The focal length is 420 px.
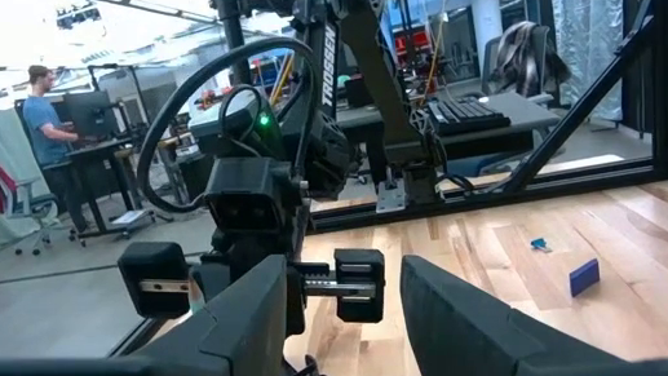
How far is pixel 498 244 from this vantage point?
54.4 cm

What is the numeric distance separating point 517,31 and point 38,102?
3.553 m

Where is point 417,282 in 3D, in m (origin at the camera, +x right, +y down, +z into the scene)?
(0.018, 0.021, 0.093)

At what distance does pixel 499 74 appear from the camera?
2.170 m

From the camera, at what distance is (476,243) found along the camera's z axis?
1.840ft

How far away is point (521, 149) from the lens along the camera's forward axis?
89.1 cm

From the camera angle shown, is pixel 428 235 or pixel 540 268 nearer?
pixel 540 268

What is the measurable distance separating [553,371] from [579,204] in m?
0.634

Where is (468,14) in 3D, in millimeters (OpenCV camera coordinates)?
(1200, -1555, 3872)

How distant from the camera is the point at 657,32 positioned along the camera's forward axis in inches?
22.53

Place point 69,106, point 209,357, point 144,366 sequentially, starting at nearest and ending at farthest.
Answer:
1. point 144,366
2. point 209,357
3. point 69,106

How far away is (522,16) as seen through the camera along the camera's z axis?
382.4 centimetres

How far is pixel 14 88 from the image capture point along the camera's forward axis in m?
4.067

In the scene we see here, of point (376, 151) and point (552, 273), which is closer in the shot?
point (552, 273)

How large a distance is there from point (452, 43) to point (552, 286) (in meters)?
3.782

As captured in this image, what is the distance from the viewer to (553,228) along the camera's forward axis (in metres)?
0.557

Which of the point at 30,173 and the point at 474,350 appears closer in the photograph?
the point at 474,350

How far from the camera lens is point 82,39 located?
13.822 ft

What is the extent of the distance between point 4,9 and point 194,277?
5116mm

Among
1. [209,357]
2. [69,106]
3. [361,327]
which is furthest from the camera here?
[69,106]

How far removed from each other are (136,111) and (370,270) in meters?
4.066

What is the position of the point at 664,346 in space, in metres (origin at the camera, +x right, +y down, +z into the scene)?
(0.252, 0.122, 0.331)

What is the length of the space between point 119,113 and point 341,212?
364.4 centimetres
